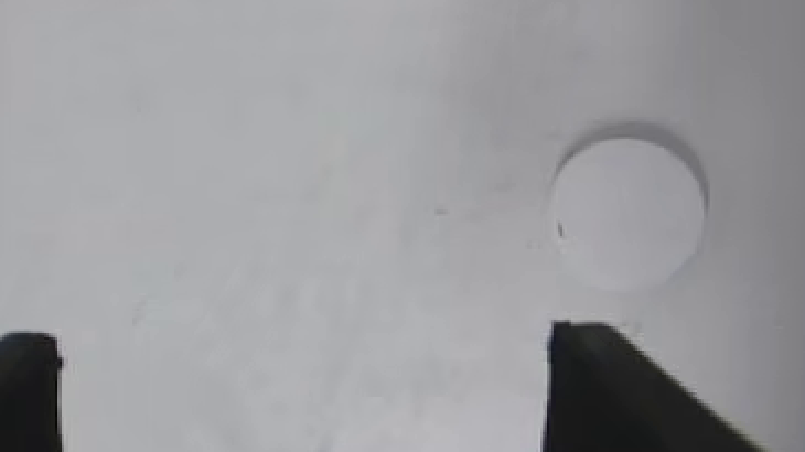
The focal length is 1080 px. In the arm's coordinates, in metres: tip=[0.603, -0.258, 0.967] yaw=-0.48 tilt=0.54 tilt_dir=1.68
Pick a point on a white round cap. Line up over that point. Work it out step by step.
White round cap: pixel (629, 201)
Spot straight below the gripper: (500, 288)
Offset right in the picture ≈ 0.033 m
Offset up in the picture ≈ 0.023 m
Picture right, in the arm's axes = (cos(yaw), sin(yaw)) = (cos(-0.48), sin(-0.48)) = (0.887, -0.462)
Picture up, in the arm's axes = (-sin(yaw), cos(yaw)) = (0.462, 0.887)
Move = offset right * picture right + offset up * picture up = 0.033 * (0.887, -0.462) + 0.023 * (0.462, 0.887) = (0.040, 0.005) m
Target = tip + move = (0.603, -0.258) + (0.040, 0.005) = (0.643, -0.253) m
Length of the move = sqrt(0.040^2 + 0.005^2) = 0.040 m
Lined up to begin with (within 0.02 m)? 0.040 >= 0.02, so no
